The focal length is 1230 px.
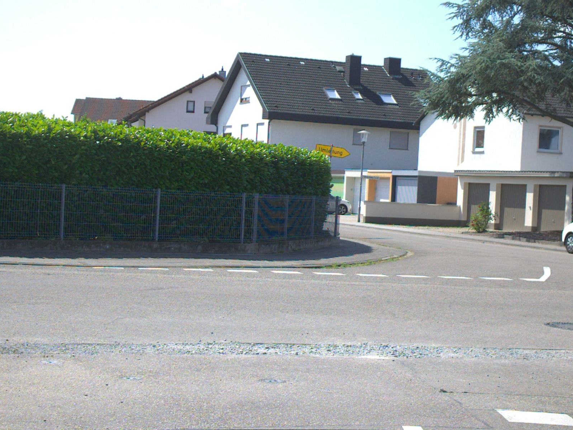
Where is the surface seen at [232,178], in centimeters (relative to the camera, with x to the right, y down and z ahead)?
(-113, -76, 2589)

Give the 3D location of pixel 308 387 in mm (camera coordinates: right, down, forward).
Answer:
(162, 1275, 9138)

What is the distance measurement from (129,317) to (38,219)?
1082 cm

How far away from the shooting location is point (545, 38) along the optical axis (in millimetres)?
48454

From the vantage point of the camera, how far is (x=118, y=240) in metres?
23.9

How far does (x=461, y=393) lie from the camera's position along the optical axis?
9.44 meters

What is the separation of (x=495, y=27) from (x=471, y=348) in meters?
37.0

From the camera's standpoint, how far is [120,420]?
303 inches

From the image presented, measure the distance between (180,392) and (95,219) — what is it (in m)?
15.4

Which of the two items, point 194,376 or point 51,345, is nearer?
point 194,376

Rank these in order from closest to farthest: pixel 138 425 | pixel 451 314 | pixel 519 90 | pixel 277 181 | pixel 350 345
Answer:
pixel 138 425
pixel 350 345
pixel 451 314
pixel 277 181
pixel 519 90

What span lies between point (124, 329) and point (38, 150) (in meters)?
11.8

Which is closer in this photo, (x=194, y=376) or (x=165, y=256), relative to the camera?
(x=194, y=376)

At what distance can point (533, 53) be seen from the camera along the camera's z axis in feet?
144

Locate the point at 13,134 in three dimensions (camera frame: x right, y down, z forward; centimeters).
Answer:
(-505, -148, 2260)

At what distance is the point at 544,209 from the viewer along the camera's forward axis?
53.5m

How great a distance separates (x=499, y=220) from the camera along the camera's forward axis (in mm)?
48691

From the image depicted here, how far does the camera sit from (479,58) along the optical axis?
46.7 metres

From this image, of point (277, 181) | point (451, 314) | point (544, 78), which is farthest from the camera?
point (544, 78)

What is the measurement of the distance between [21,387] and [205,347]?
8.39 ft

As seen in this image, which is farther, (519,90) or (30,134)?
(519,90)

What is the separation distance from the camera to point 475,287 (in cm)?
1898

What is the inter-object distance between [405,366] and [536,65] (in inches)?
1341
